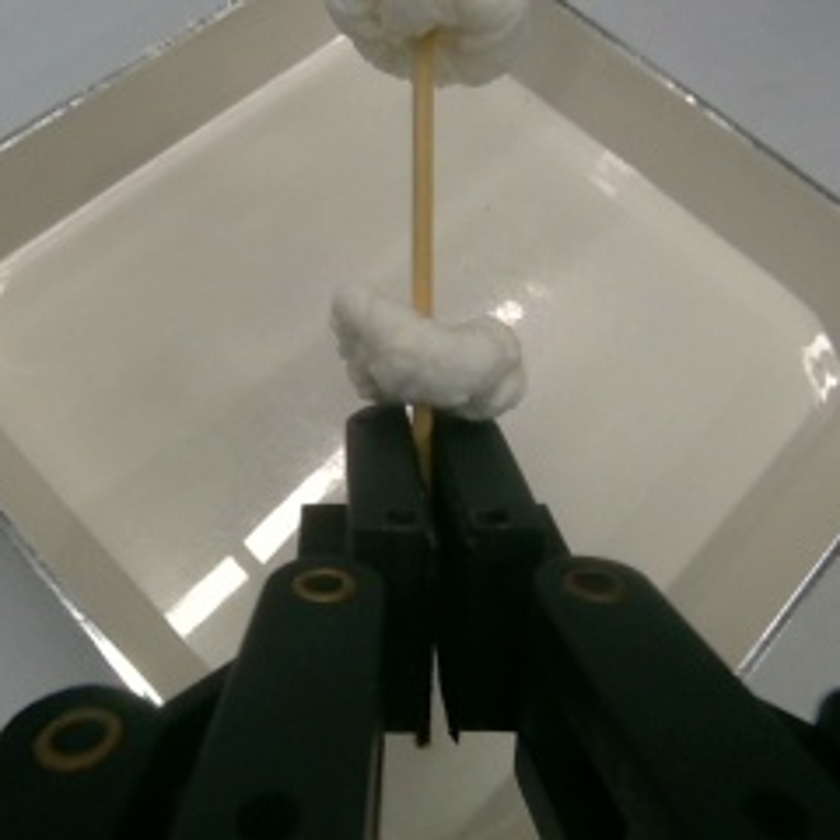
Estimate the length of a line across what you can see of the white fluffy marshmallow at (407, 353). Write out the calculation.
Actual size: about 2.0 cm
Edge pixels: (339, 336), (522, 383)
Apparent size = sqrt((522 - 339)^2 + (383 - 336)^2) = 189 px
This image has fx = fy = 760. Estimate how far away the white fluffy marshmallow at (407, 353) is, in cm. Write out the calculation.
Depth = focal length * actual size / apparent size = 760 * 2.0 / 189 = 8.0 cm
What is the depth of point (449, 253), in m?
0.155
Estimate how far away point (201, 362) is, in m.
0.142
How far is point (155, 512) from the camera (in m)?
0.131
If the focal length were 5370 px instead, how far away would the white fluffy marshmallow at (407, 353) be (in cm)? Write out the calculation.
Depth = focal length * actual size / apparent size = 5370 * 2.0 / 189 = 56.8 cm
